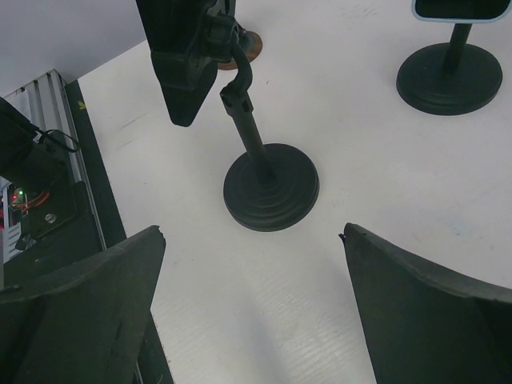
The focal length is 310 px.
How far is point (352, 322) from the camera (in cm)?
27.8
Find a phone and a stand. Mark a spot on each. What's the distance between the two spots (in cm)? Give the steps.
Phone: pixel (429, 14), depth ≈ 27.6 cm
Stand: pixel (454, 78), depth ≈ 36.3 cm
Gap across the image ≈ 8.1 cm
Depth gap = 36.3 − 27.6 = 8.7 cm
Total distance = √(gap across the image² + depth gap²) = √(8.1² + 8.7²) = 11.9 cm
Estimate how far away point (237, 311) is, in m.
0.308
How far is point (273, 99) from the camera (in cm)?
44.4
